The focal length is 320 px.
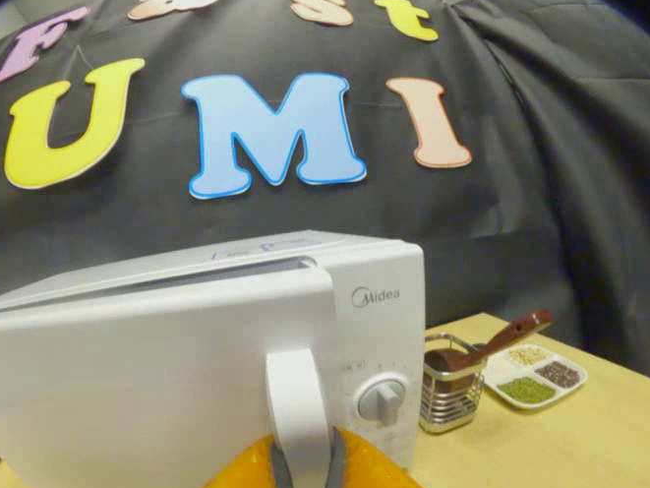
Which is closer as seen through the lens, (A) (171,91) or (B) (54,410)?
(B) (54,410)

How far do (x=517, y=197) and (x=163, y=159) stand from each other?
91.0 centimetres

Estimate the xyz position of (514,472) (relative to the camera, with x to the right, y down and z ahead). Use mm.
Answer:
(224, 274, 210)

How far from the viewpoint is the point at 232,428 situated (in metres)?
0.138

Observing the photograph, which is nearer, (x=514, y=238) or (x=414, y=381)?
(x=414, y=381)

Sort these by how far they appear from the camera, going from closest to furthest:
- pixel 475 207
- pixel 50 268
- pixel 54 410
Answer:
1. pixel 54 410
2. pixel 50 268
3. pixel 475 207

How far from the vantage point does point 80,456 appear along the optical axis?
11.4 centimetres

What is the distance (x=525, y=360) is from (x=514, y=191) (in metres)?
0.582

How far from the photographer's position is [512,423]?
0.301 metres

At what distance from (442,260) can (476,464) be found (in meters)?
0.522

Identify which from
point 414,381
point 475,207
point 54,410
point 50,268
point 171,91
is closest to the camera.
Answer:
point 54,410

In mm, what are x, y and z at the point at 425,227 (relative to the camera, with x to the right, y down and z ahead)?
(230, -47, 699)

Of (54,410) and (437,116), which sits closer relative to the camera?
(54,410)

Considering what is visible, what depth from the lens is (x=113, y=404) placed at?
0.123m

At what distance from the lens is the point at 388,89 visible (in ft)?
2.383

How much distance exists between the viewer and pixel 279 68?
0.626 m

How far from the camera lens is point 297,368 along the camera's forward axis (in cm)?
13.1

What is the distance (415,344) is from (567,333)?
0.965 metres

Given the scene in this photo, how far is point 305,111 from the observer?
25.38 inches

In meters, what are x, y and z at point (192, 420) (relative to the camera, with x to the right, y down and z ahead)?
(-0.072, 0.106, 0.133)

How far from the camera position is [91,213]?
0.480m

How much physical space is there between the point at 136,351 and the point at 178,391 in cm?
3.2

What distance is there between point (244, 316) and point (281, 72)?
698 millimetres
